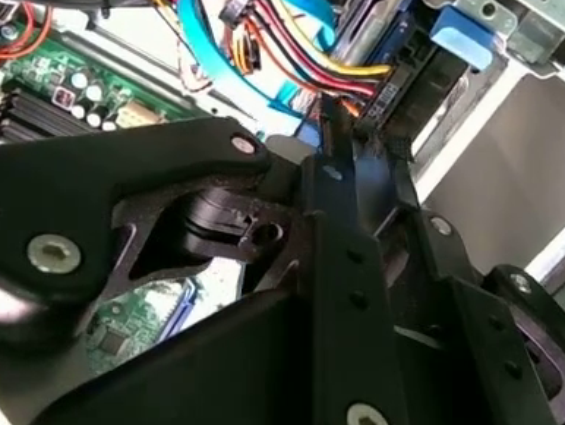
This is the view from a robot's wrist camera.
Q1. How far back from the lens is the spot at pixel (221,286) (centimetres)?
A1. The depth is 38.9 cm.

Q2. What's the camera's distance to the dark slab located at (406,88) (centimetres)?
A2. I'd estimate 16.1 cm.

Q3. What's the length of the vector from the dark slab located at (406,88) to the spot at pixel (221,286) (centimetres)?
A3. I get 25.4 cm.

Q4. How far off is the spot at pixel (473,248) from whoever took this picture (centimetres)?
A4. The depth is 25.9 cm.

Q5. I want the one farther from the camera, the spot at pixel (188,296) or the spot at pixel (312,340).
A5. Looks like the spot at pixel (188,296).

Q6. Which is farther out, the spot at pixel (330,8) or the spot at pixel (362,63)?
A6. The spot at pixel (330,8) is further.

